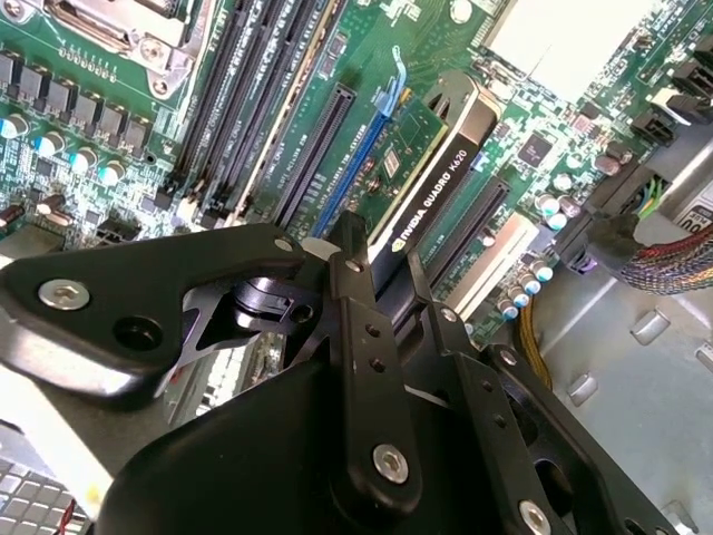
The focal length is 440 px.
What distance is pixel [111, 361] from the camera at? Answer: 61 mm
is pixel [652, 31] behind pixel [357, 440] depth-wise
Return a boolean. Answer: true
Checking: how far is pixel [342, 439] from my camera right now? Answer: 64 mm
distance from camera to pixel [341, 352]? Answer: 82 mm
